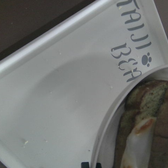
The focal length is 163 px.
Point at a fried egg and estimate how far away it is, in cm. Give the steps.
Location: (136, 139)
Endpoints: (126, 140), (151, 144)
Size in pixels = sqrt((151 - 126)^2 + (144 - 140)^2) = 25 px
Real size: about 2.1 cm
Distance from the camera = focal length * real size / size in pixels = 163 * 2.1 / 25 = 13.7 cm
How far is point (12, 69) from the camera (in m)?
0.170
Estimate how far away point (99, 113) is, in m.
0.221
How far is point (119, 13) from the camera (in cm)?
20.9
